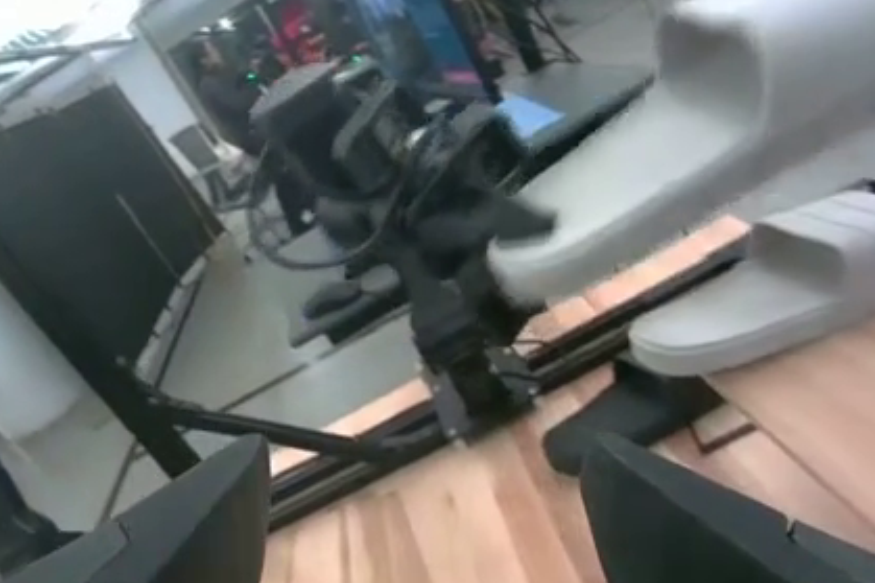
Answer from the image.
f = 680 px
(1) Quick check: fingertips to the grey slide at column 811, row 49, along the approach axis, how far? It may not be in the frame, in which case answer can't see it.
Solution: 8.5 in
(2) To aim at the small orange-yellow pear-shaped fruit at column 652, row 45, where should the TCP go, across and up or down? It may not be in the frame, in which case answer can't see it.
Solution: can't see it
